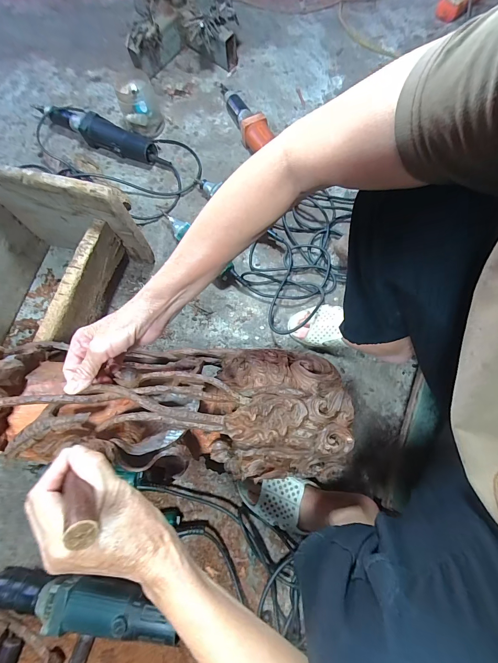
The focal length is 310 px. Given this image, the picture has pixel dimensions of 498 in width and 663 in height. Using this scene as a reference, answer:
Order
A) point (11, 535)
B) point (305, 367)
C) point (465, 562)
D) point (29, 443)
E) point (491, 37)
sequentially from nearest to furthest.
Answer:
point (491, 37) < point (465, 562) < point (29, 443) < point (305, 367) < point (11, 535)

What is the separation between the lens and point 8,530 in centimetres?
56.0

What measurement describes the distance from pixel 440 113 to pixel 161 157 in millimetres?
795

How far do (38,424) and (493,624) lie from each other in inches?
14.88

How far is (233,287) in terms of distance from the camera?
70.0 cm

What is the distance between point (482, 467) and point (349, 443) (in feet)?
0.551

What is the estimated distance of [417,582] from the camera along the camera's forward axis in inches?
6.57

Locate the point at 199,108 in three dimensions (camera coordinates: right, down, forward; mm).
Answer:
(-140, -631, 864)

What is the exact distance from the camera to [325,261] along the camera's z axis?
27.40 inches

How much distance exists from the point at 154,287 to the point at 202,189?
0.523m

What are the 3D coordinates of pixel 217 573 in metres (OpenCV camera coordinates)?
(-0.054, 0.413, 0.519)

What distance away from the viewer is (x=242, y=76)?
899mm

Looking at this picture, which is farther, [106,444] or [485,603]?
[106,444]

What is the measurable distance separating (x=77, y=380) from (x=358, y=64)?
113.0 centimetres

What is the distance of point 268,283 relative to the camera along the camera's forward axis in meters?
0.697

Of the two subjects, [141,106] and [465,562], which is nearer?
[465,562]

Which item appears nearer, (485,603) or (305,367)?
(485,603)

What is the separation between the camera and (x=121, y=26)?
3.138ft

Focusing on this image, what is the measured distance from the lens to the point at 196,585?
243 millimetres

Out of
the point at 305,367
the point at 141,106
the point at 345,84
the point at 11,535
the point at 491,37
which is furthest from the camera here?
the point at 345,84

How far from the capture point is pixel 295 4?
38.61 inches

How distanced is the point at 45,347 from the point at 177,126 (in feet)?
2.374

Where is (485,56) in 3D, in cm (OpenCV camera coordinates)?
(12.1, -14.1, 15.6)
